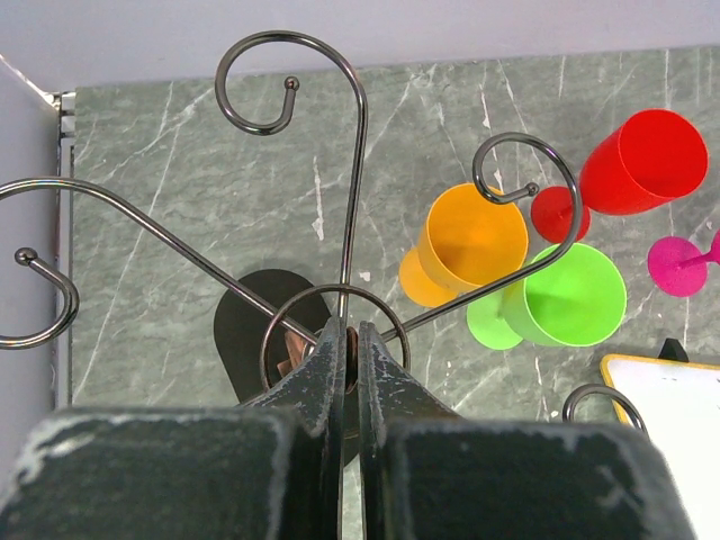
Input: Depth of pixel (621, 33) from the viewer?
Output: 56.0 centimetres
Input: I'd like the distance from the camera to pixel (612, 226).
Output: 53.7 centimetres
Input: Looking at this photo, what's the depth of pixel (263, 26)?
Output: 47.8 centimetres
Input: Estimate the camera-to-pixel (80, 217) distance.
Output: 49.4 centimetres
